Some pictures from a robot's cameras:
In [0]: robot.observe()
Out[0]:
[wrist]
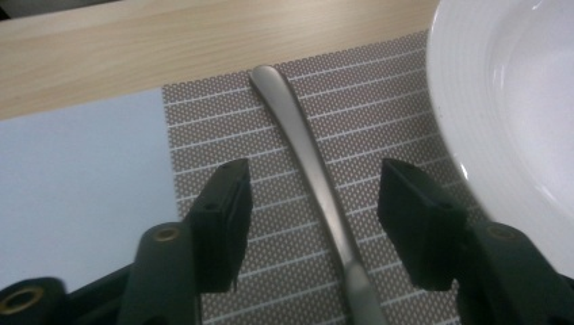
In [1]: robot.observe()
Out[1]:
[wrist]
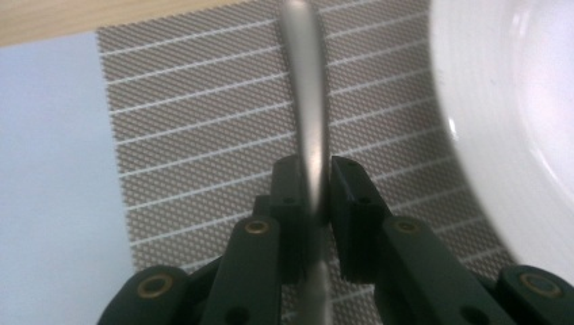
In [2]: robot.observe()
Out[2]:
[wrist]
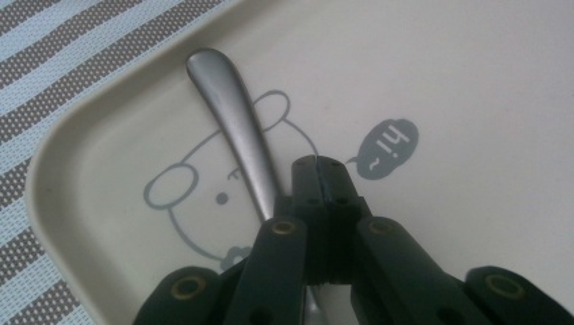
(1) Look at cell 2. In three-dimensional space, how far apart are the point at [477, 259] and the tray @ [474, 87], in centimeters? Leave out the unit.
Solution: 7.2
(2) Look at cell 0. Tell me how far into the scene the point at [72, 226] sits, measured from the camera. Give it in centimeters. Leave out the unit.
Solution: 12.3
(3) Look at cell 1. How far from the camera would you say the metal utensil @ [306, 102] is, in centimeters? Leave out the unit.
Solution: 10.8
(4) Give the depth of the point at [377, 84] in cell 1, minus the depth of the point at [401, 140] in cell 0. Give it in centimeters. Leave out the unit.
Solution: -2.2
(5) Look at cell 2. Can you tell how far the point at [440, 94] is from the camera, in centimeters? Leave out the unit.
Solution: 12.5
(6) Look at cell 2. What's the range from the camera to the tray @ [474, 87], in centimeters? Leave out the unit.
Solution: 12.7
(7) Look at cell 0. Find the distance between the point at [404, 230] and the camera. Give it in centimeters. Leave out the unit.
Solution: 8.4
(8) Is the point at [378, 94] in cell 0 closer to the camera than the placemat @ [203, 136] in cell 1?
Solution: no
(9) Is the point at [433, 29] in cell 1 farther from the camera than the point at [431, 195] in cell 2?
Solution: no
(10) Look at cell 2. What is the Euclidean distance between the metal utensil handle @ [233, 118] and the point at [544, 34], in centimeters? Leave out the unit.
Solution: 15.0
